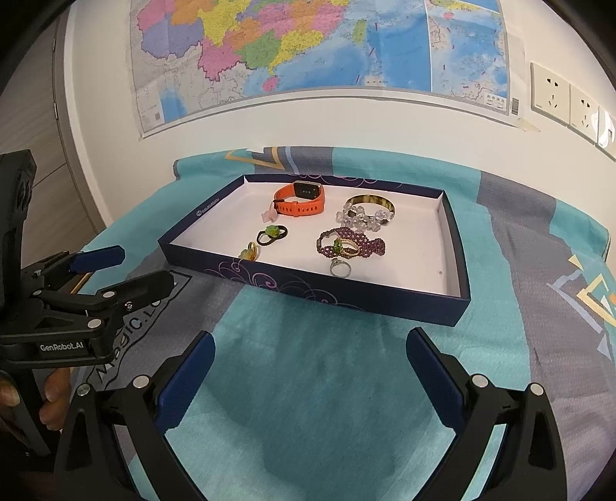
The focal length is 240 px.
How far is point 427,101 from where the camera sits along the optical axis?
0.863ft

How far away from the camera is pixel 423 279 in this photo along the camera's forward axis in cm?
18.9

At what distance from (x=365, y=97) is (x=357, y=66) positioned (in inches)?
2.28

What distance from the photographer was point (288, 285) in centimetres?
18.2

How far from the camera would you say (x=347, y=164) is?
368mm

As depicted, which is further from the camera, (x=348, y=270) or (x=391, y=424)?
(x=348, y=270)

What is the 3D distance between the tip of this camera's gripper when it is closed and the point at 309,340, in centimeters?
3.4

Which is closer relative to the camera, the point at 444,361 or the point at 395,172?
the point at 444,361

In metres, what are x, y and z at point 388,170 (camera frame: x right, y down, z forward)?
(0.128, -0.156, 0.345)

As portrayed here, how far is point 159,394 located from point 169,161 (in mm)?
708

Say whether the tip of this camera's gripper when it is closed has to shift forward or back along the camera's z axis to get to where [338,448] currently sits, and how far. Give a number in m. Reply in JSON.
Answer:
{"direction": "back", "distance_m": 0.027}

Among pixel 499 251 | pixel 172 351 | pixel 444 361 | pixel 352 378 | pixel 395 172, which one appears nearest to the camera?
pixel 444 361

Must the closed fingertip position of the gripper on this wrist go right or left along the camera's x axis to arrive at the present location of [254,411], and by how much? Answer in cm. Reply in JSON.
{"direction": "left", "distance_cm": 3.5}

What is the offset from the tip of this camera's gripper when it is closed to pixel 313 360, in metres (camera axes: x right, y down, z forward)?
(0.002, 0.025, 0.019)

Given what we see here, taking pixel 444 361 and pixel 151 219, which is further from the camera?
pixel 151 219

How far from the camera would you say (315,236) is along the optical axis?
248mm

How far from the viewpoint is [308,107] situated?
34.5cm

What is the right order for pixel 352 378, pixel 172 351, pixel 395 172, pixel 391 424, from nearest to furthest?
pixel 391 424 < pixel 352 378 < pixel 172 351 < pixel 395 172

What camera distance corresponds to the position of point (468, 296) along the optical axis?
13.3 centimetres

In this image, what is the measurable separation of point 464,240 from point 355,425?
0.731ft

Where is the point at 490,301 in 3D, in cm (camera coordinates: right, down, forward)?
(15.8, 3.1, 16.0)

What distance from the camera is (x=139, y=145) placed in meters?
0.561

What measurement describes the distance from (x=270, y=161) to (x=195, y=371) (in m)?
0.422

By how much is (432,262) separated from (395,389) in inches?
5.12

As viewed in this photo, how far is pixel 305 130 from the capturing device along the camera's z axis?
0.377 meters

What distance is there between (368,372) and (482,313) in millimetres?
110

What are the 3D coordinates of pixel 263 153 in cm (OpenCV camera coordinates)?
(-9.0, -22.1, 41.8)
